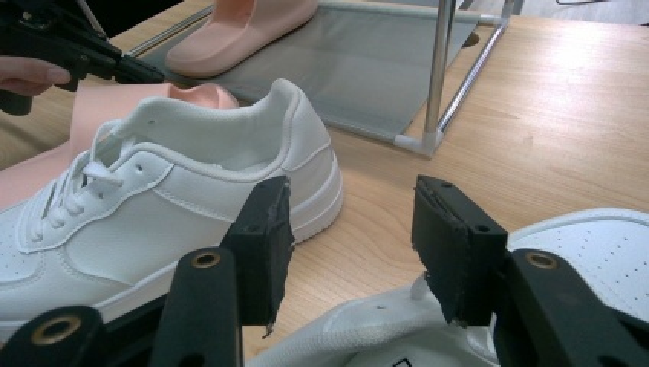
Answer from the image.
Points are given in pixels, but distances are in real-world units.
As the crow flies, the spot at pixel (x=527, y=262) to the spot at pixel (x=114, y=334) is 8.1 centimetres.
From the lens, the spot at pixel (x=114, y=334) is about 6.1 centimetres away.
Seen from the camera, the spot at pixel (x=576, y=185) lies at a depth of 24.6 centimetres.
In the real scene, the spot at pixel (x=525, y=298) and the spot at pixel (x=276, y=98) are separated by 19.2 centimetres, point to point.
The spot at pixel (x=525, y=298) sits 6.1 centimetres from the camera.
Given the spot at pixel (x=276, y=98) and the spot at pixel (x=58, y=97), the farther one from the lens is the spot at pixel (x=58, y=97).
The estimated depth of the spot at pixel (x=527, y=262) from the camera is 6.7 centimetres.
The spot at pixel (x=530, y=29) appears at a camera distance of 39.8 centimetres.
